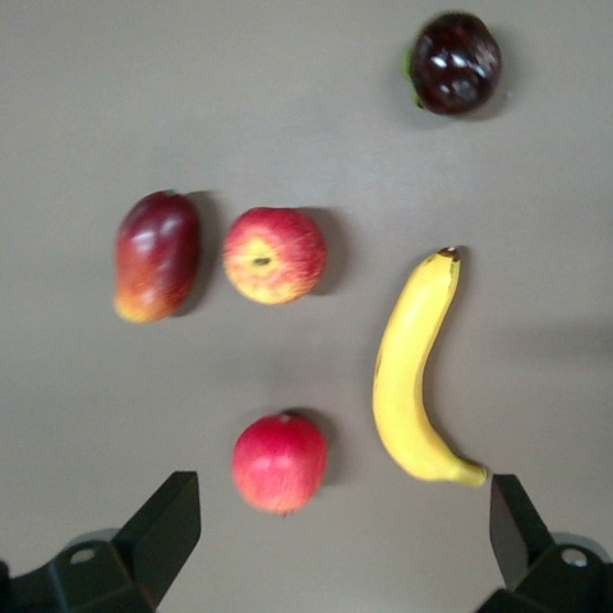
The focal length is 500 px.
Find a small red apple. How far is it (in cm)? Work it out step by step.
Location: (273, 245)
Edges: (224, 255), (326, 255)
Apparent span = 326 − 224 = 102 px
Real span ≈ 7.4 cm
Depth = focal length × real span / apparent span = 500 × 7.4 / 102 = 36.3 cm
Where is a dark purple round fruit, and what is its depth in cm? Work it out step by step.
Location: (455, 63)
Edges: (410, 78), (498, 47)
Apparent span = √((498 − 410)² + (78 − 47)²) = 93 px
Real span ≈ 5.6 cm
Depth = focal length × real span / apparent span = 500 × 5.6 / 93 = 30.1 cm
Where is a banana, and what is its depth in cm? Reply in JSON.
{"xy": [413, 443], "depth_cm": 38.4}
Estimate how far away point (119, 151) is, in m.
0.438
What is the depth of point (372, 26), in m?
0.356
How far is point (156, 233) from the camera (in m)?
0.388
